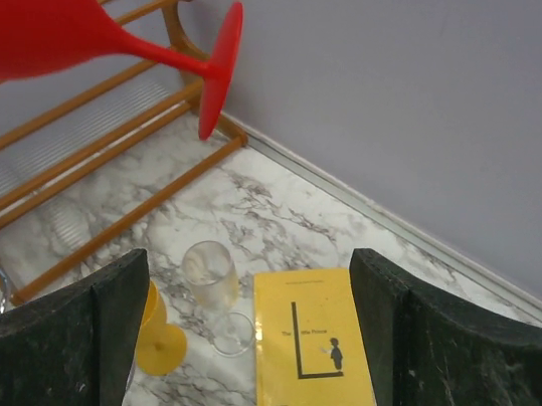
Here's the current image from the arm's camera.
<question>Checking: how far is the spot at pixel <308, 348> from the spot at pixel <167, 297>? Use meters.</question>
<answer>0.230 meters</answer>
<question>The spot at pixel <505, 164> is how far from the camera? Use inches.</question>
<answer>19.5 inches</answer>
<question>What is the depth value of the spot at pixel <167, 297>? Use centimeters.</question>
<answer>61.4 centimeters</answer>
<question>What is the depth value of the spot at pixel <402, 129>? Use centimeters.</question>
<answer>57.3 centimeters</answer>
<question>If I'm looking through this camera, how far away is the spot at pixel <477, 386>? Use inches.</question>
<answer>2.5 inches</answer>
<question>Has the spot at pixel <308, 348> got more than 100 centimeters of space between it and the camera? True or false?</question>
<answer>false</answer>
